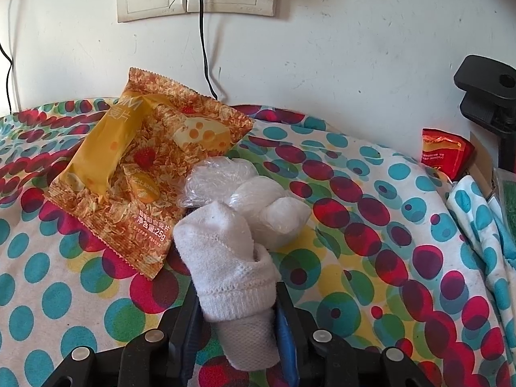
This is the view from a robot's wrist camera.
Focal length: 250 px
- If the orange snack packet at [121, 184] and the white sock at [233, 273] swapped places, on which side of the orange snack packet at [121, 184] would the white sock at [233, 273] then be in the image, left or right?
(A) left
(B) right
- A
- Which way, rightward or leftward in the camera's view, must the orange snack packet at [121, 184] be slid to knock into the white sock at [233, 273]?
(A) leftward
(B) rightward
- B
